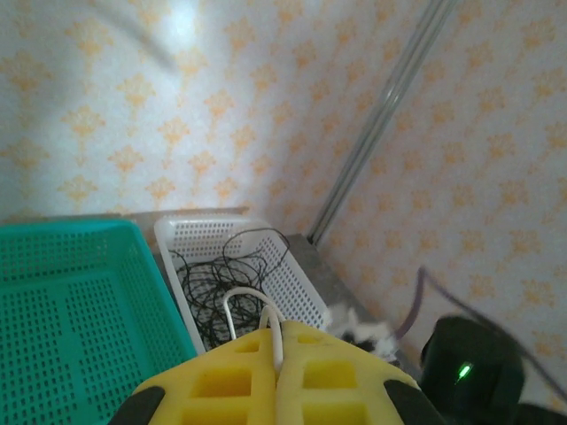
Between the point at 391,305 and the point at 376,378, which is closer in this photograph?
the point at 376,378

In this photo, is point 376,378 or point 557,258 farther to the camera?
point 557,258

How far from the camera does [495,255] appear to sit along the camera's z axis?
2.235 ft

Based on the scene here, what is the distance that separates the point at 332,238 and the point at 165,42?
26.99 inches

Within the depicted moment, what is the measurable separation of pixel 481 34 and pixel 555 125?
0.23 meters

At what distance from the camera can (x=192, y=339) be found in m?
0.50

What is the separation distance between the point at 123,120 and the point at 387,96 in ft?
1.91

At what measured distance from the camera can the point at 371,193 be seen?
90.0cm

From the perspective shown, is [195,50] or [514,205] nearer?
[195,50]

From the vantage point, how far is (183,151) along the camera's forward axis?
0.65m

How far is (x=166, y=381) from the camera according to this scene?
2.52 inches

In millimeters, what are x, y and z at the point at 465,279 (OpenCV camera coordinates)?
(393, 139, 729)

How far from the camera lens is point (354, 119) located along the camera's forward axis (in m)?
0.83

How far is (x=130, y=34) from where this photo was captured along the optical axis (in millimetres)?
482

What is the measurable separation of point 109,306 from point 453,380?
54.9 cm

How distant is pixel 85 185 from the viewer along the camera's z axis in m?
0.59

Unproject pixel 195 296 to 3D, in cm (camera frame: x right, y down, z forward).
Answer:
(-16.5, 16.3, 68.6)
